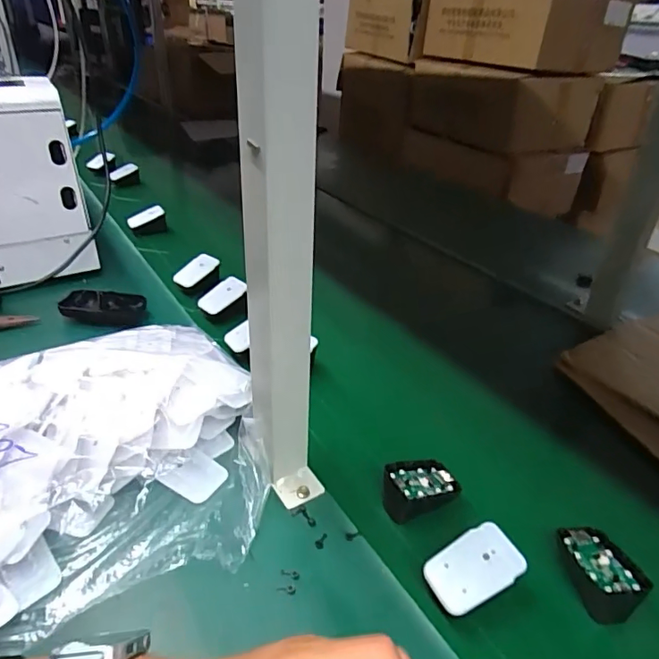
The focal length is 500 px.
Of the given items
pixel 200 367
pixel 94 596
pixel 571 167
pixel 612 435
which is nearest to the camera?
pixel 94 596

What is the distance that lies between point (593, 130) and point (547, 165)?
174mm

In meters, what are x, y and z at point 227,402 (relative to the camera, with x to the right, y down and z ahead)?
(-0.098, 0.070, 0.486)

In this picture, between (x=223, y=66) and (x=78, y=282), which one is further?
(x=223, y=66)

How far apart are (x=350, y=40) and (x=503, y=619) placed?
2.075m

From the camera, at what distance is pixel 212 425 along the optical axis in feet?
1.662

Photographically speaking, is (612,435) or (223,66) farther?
(223,66)

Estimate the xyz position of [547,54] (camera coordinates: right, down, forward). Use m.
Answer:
(0.641, -0.811, 1.442)

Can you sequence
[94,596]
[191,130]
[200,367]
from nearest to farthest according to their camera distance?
[94,596]
[200,367]
[191,130]

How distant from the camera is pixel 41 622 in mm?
363

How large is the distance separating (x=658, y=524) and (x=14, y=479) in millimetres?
566

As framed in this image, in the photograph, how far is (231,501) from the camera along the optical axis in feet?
1.468

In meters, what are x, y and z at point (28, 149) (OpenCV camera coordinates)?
(-0.407, -0.243, 0.665)

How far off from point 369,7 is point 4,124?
1.575 metres

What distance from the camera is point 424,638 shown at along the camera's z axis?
0.365 m

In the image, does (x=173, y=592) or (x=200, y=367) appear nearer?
(x=173, y=592)

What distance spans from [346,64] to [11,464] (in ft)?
6.601

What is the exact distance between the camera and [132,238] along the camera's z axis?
960mm

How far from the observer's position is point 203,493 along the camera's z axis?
0.473 metres

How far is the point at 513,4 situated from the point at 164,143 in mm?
1252

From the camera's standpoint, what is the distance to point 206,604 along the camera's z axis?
0.385 metres

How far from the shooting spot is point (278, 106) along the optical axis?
1.183 metres

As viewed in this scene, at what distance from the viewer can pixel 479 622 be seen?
37.9cm
